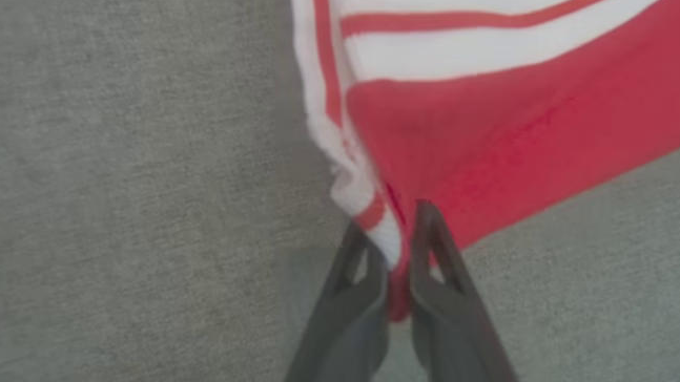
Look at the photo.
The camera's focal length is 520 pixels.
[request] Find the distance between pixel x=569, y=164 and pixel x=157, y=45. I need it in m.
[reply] 0.114
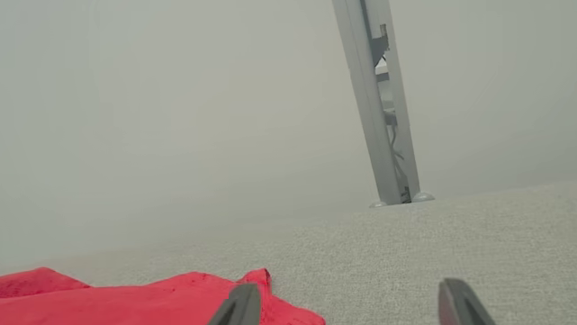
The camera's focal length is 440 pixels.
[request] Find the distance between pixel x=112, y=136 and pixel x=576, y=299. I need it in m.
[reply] 0.739
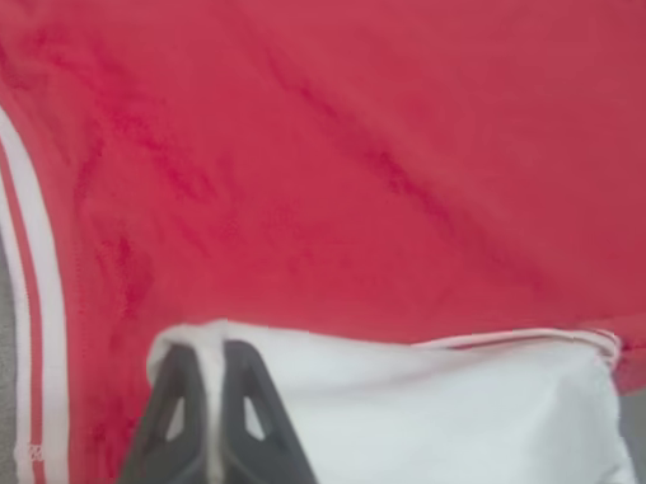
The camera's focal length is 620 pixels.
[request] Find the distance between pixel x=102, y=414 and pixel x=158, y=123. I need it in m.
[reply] 0.106
